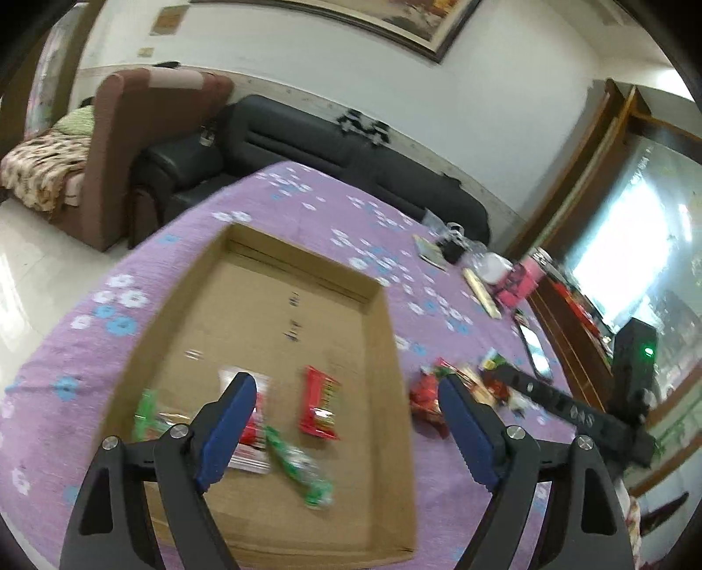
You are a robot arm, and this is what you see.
For this photo, is the red snack pack seen at 320,408 or the long flat yellow pack seen at 483,292 closer to the camera?
the red snack pack
What depth would a depth sensor at the camera report for the green-and-white pack seen at 303,474?
~0.150 m
closer one? the phone seen at 535,351 / the black sofa seen at 307,140
the phone
Give an estimate of the distance between the spot at 398,286 and the pink box seen at 522,281.
~0.398 m
Find the real distance, not the image one, between the long flat yellow pack seen at 483,292 and the red snack pack seen at 320,408.
~0.518 m
